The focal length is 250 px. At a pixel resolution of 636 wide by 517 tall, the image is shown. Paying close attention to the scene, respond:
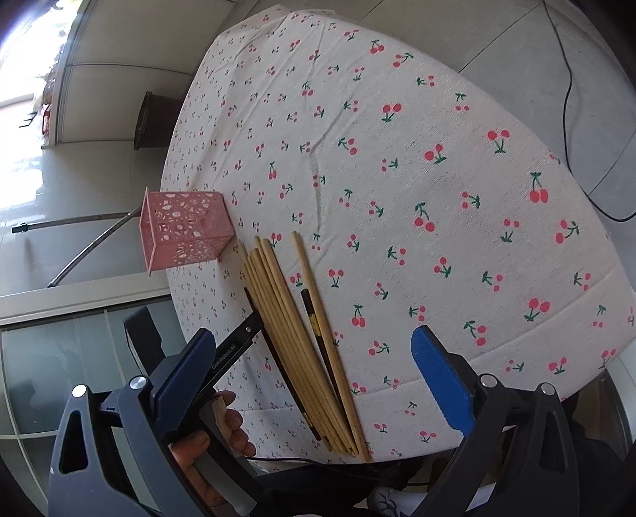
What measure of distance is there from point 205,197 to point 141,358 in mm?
199

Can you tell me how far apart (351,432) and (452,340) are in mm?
141

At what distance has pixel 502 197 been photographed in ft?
0.339

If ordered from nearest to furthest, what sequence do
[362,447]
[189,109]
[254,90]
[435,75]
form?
[435,75] < [362,447] < [254,90] < [189,109]

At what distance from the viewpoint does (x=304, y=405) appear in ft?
0.763

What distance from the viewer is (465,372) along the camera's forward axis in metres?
0.070

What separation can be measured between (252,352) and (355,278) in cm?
19.1

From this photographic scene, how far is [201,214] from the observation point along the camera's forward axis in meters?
0.260

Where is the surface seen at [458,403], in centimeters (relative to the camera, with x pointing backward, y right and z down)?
(-6.3, 5.0, 4.8)

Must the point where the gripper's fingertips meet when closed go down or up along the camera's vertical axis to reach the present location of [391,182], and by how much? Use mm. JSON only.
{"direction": "up", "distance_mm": 89}

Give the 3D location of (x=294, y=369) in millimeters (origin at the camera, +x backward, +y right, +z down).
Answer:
(-237, -20, 110)

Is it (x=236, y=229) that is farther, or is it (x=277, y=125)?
(x=236, y=229)

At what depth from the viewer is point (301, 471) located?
0.254 meters

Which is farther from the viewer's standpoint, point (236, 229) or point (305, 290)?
point (236, 229)

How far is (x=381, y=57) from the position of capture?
0.435ft

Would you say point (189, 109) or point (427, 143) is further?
point (189, 109)

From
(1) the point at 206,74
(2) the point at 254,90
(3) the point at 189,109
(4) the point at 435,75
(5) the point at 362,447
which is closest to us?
(4) the point at 435,75

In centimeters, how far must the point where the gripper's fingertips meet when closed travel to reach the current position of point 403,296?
6.6

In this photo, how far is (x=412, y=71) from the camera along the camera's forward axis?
12.1 centimetres

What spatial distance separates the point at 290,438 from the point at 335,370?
0.175 meters

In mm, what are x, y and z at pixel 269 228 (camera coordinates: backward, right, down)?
(-236, -43, -34)

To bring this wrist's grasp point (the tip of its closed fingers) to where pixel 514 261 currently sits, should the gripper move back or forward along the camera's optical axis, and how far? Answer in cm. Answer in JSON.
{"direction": "back", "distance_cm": 2.6}

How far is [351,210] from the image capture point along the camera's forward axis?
17.3 centimetres

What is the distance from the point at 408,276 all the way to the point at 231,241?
21.8cm

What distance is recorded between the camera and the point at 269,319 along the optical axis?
9.95 inches

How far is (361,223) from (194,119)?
1.222 ft

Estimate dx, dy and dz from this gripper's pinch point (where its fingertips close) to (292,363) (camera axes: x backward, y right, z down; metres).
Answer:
(-0.109, -0.023, 0.067)
